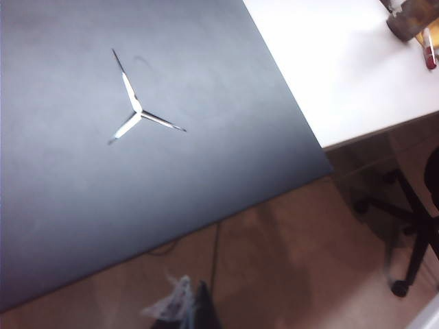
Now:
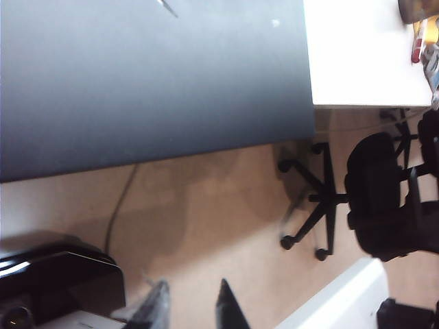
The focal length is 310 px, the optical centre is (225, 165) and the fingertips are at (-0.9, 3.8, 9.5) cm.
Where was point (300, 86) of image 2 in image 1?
[303, 139]
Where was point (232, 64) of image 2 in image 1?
[237, 145]
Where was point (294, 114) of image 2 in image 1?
[304, 160]
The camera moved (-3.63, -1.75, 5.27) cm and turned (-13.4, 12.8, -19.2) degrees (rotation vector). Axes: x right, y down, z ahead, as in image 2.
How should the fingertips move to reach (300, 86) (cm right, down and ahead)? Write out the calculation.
In image 1: (303, 139)
Lens distortion: small
Corrected for the turn = (303, 139) rotated by (13.4, -12.8, 19.2) degrees = (251, 83)
Disparity in x = 251 - 300 = -49 px
Pixels from centre = 251 - 225 = 26 px
Depth = (focal length * move right - pixels from centre * move ahead) / disparity = (310 * (-3.63) - 26 * 5.27) / (-49) = (-1125.3 - 137.02) / (-49) = -1262.32 / (-49) = 25.8 cm
Right of the camera = (x - centre x) * depth / focal length = (300 - 225) * 25.8 / 310 = 6.2 cm
Down from the camera = (y - centre y) * depth / focal length = (86 - 165) * 25.8 / 310 = -6.6 cm
Offset = (right, down, depth) - fingertips = (6.2, -6.6, 25.8) - (-0.9, 3.8, 9.5) = (7.1, -10.4, 16.3) cm
Between the fingers? no
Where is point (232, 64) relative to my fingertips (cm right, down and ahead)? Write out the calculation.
In image 1: (237, 145)
Lens distortion: small
Corrected for the turn = (237, 145) rotated by (13.4, -12.8, 19.2) degrees = (186, 63)
Disparity in x = 186 - 232 = -46 px
Pixels from centre = 186 - 225 = -39 px
Depth = (focal length * move right - pixels from centre * move ahead) / disparity = (310 * (-3.63) - (-39) * 5.27) / (-46) = (-1125.3 - (-205.53)) / (-46) = -919.77 / (-46) = 20.0 cm
Right of the camera = (x - centre x) * depth / focal length = (232 - 225) * 20.0 / 310 = 0.5 cm
Down from the camera = (y - centre y) * depth / focal length = (64 - 165) * 20.0 / 310 = -6.5 cm
Offset = (right, down, depth) - fingertips = (0.5, -6.5, 20.0) - (-0.9, 3.8, 9.5) = (1.4, -10.3, 10.5) cm
Between the fingers? no
